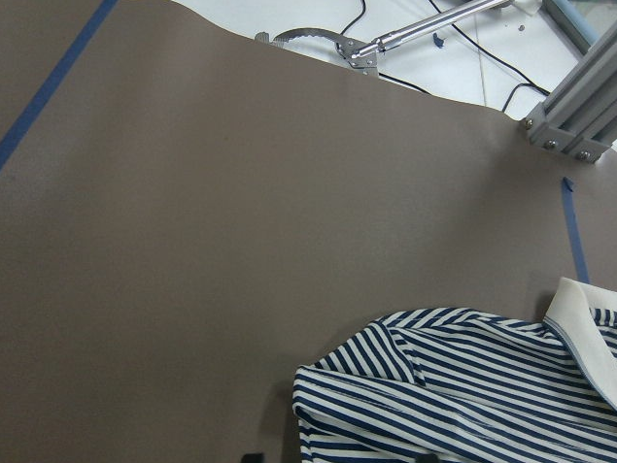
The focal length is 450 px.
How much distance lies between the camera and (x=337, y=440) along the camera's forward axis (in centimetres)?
22.8

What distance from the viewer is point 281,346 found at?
0.251 m

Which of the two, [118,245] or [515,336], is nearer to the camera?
[118,245]

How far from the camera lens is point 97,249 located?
0.252 meters

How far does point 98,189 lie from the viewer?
27.1 centimetres

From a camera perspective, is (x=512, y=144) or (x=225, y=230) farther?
(x=512, y=144)

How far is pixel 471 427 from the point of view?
0.795 feet

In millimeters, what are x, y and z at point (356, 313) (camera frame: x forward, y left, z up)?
(273, -29, -49)

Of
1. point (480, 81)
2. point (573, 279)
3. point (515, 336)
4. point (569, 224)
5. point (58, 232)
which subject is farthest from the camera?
point (480, 81)

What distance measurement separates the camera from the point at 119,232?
261 mm

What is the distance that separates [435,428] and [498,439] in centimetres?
4.0

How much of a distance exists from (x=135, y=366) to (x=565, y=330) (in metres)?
0.257

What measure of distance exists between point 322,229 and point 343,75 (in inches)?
6.25

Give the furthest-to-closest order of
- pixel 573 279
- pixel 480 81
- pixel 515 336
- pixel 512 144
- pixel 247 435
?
pixel 480 81 → pixel 512 144 → pixel 573 279 → pixel 515 336 → pixel 247 435

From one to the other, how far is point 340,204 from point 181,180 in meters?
0.107

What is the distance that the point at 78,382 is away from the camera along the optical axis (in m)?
0.216

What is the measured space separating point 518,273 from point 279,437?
8.04 inches

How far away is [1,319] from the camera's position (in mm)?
222

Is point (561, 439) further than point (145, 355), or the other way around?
point (561, 439)

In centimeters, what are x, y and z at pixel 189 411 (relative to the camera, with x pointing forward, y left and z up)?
(22.2, 5.8, -8.8)

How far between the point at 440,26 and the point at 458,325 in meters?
0.486

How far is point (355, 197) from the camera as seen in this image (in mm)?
318

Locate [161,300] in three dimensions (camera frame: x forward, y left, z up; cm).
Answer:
(24.7, 8.0, -3.8)
